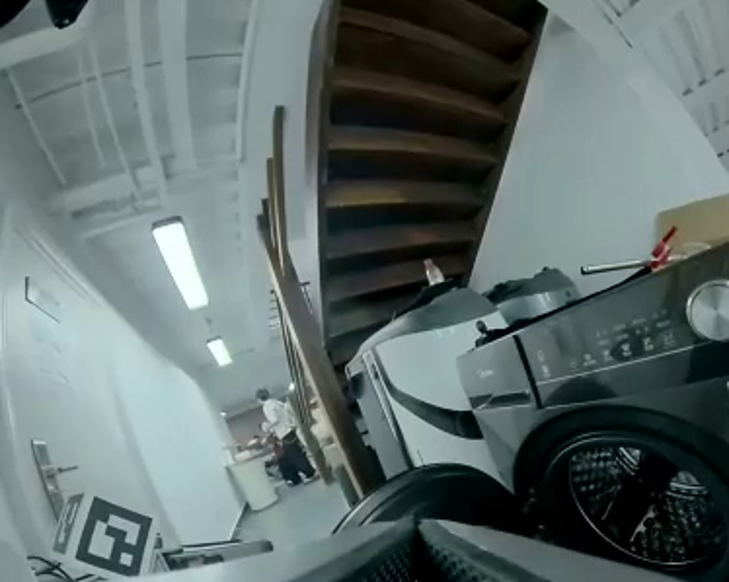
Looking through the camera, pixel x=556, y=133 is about 1.70 m away.
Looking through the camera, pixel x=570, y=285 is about 1.52 m away.
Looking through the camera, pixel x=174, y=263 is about 2.18 m away.
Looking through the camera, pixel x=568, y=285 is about 1.51 m away.
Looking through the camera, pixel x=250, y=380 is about 4.28 m away.
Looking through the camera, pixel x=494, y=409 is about 0.53 m away.
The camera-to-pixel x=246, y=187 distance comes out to 2.18 m.
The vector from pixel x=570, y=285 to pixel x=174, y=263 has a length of 2.73 m.
